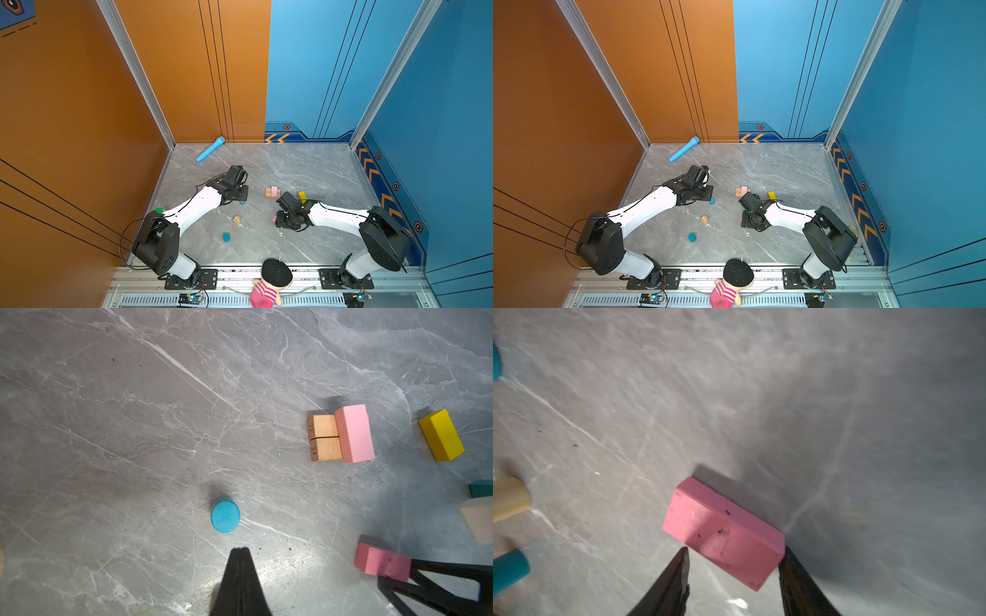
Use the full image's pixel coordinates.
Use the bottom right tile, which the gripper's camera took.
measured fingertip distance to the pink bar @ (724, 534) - 1.7 centimeters
